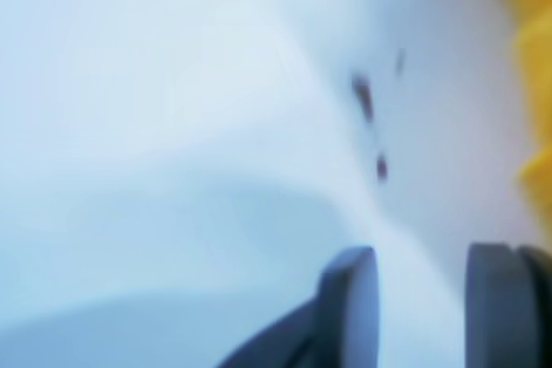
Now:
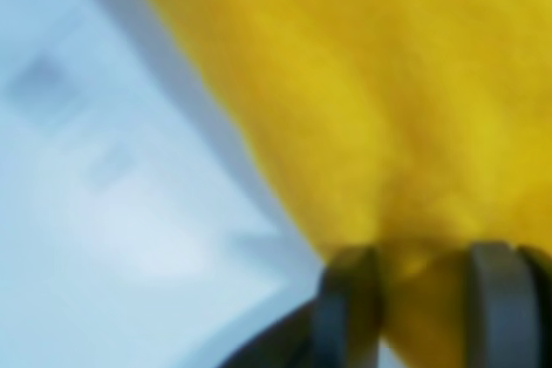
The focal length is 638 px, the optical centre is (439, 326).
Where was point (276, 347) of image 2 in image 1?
on the gripper
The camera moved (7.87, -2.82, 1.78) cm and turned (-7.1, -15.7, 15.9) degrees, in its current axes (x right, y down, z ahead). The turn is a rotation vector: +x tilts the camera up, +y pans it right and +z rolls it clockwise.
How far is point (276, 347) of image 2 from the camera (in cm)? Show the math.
Same point in image 1: it moves with the camera, so can't triangulate
Estimated depth ≈ 9.5 cm
